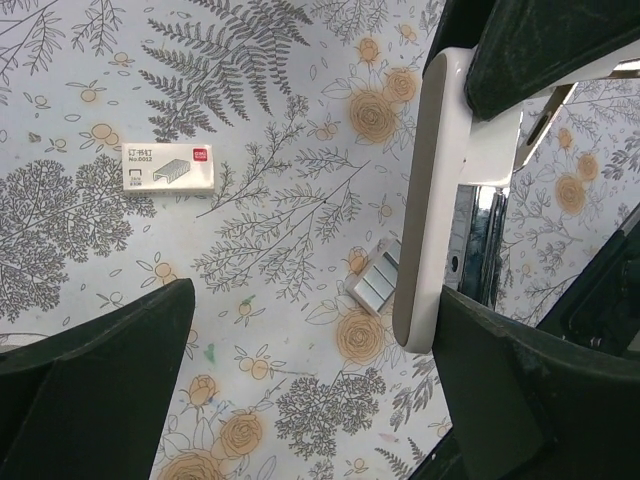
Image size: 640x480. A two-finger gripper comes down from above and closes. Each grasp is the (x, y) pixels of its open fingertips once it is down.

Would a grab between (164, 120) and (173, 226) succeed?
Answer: Yes

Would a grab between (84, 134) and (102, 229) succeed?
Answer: No

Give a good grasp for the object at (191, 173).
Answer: [[167, 133], [171, 212]]

